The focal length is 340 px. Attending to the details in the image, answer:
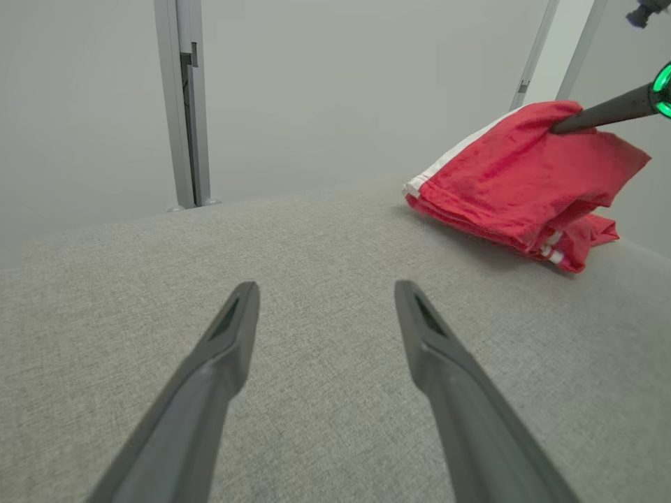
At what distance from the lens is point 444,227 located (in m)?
0.373

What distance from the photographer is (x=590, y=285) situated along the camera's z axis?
1.045ft

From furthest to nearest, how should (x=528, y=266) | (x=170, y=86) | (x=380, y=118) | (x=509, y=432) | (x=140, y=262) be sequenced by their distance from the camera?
(x=380, y=118) > (x=170, y=86) > (x=528, y=266) > (x=140, y=262) > (x=509, y=432)

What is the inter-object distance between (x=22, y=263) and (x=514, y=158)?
42.5 cm

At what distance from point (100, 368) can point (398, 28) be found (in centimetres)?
83.2

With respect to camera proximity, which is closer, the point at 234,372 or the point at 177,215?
the point at 234,372

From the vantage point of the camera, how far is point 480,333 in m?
0.233

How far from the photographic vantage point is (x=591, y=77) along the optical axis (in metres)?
0.996

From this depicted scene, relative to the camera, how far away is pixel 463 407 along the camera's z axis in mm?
65

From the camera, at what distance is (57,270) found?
23.8 cm

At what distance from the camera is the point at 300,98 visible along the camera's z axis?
27.26 inches

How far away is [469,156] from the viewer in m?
0.358

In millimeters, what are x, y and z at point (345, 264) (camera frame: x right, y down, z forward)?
(8, 11, 281)

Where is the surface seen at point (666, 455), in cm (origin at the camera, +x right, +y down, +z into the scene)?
(19.1, 11.8, 18.2)

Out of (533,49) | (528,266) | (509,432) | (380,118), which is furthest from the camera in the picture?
(533,49)

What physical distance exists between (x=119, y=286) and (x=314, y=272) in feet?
0.442

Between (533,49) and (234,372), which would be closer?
(234,372)

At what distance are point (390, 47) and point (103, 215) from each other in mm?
663

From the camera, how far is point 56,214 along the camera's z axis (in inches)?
20.23

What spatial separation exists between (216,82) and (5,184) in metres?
0.344

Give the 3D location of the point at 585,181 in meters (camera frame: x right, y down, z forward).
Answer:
(0.217, -0.061, 0.295)

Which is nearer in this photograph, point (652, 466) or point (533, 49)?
point (652, 466)

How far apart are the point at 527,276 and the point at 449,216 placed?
91 mm
